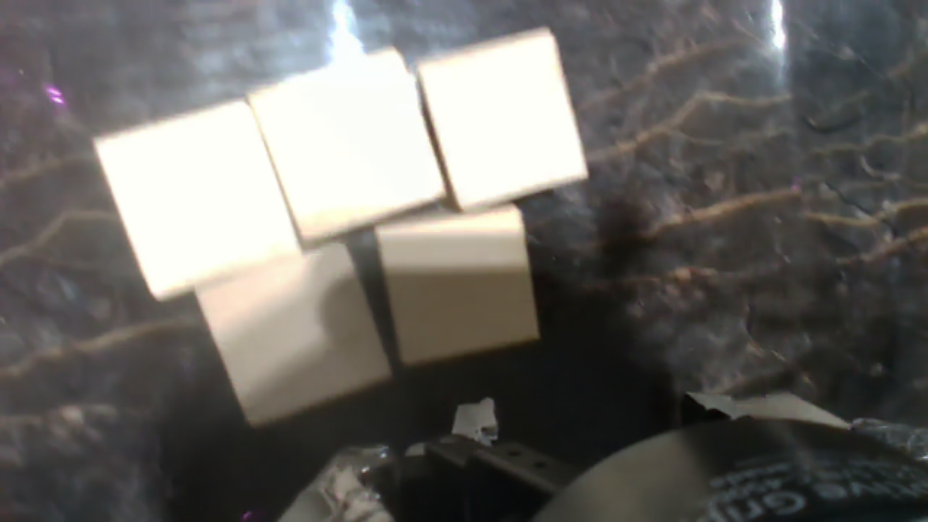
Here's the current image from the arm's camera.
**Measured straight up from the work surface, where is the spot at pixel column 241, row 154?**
Measured up from the work surface, the spot at pixel column 241, row 154 is at 4.8 centimeters.

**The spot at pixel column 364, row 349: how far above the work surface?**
Measured up from the work surface, the spot at pixel column 364, row 349 is at 4.9 centimeters.

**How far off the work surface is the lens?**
The lens's height over the work surface is 26.9 centimeters.

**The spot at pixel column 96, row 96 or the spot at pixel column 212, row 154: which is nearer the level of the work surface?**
The one that's lower is the spot at pixel column 96, row 96.

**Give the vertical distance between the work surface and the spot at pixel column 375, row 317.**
Measured up from the work surface, the spot at pixel column 375, row 317 is at 4.8 centimeters.

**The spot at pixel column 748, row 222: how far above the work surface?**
The spot at pixel column 748, row 222 is 0.0 centimeters above the work surface.

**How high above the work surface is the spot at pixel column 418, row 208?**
Relative to the work surface, the height of the spot at pixel column 418, row 208 is 4.5 centimeters.

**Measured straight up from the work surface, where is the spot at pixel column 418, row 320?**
Relative to the work surface, the height of the spot at pixel column 418, row 320 is 4.8 centimeters.

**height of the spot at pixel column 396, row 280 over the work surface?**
The spot at pixel column 396, row 280 is 4.8 centimeters above the work surface.

